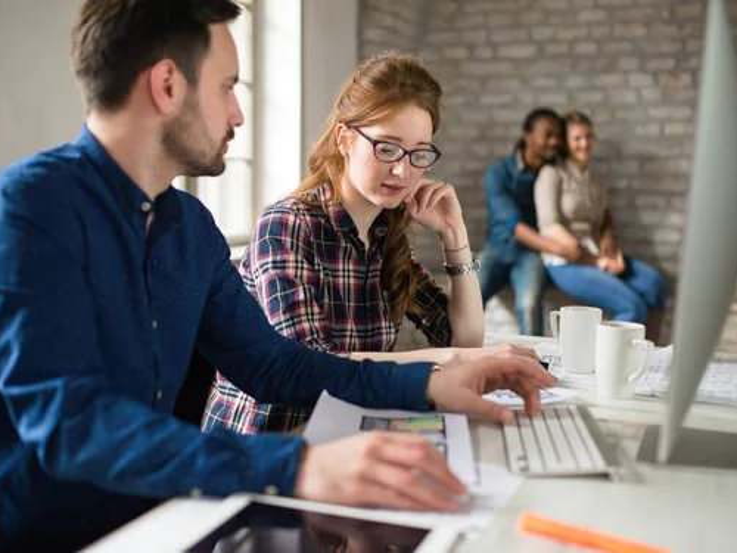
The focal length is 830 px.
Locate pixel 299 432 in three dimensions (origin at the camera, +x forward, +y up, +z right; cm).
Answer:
(101, -19, -8)

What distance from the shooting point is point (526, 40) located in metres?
5.05

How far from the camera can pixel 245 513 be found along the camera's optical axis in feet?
2.41

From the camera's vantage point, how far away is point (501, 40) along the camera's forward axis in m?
5.07

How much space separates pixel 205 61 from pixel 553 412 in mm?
634

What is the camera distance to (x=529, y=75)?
199 inches

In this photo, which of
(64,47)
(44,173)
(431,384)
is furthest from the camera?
(64,47)

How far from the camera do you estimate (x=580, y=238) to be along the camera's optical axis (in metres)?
4.61

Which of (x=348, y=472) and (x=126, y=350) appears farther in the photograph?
(x=126, y=350)

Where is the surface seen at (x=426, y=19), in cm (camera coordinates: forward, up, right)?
(513, 159, 36)

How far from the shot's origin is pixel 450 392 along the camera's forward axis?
1.07 meters

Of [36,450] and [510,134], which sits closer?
[36,450]

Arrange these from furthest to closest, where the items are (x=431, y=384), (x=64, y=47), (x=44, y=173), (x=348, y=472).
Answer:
1. (x=64, y=47)
2. (x=431, y=384)
3. (x=44, y=173)
4. (x=348, y=472)

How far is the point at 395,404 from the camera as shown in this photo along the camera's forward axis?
1098 millimetres

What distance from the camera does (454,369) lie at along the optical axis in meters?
1.11

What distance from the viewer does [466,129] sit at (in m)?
5.15

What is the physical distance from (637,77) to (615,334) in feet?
13.5

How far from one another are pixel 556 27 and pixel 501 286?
1.64m

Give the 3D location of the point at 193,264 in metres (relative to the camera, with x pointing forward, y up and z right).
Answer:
(1.11, 0.02, -0.23)

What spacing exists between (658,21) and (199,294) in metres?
4.48

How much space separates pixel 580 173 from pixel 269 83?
1.86 metres

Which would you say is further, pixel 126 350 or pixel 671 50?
pixel 671 50

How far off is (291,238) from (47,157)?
63 cm
